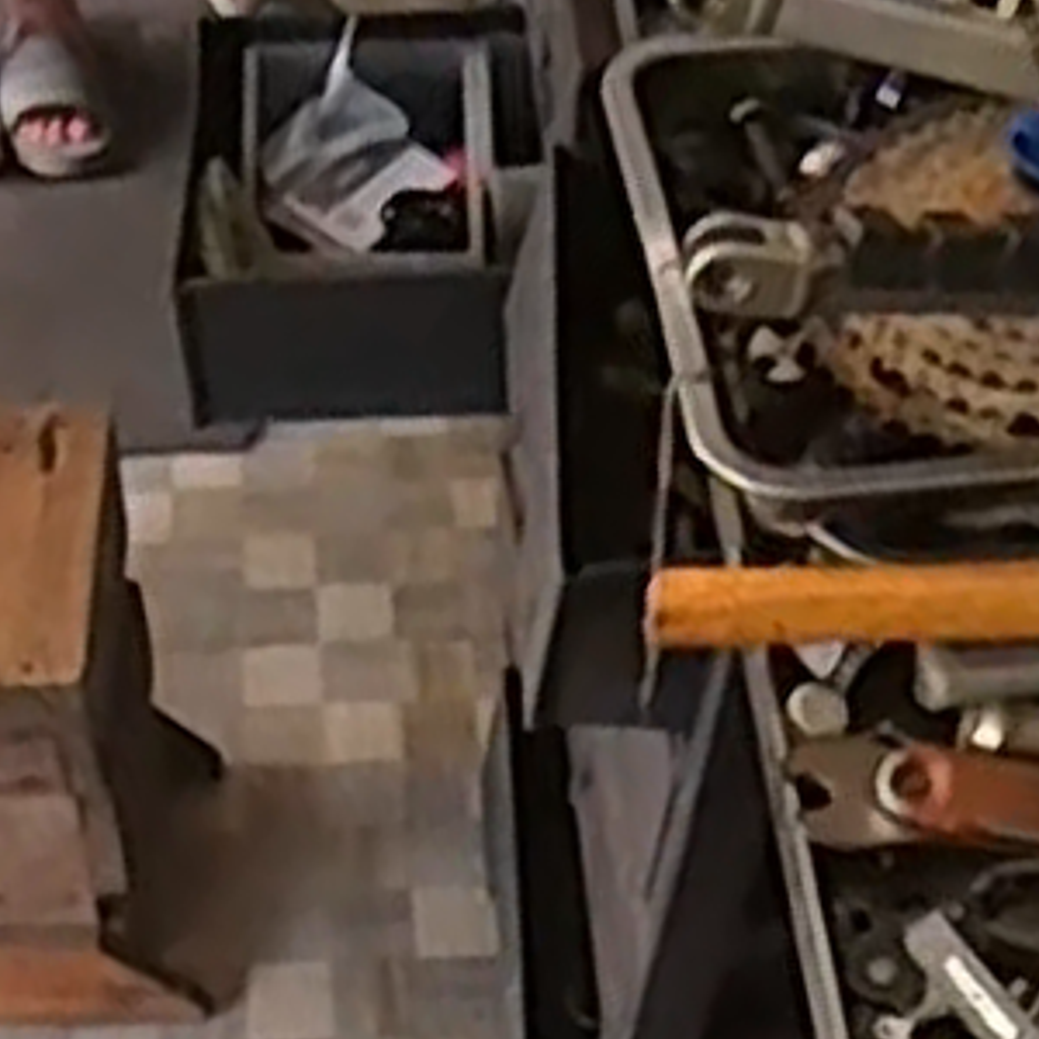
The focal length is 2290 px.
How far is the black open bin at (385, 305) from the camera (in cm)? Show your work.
Endpoints: (361, 16), (361, 420)
Physical size ≈ 27.9 cm
Size in the image = 420 - 16 = 404 px
Distance from the camera = focal length · physical size / size in the image = 2290 · 27.9 / 404 = 158.1 cm
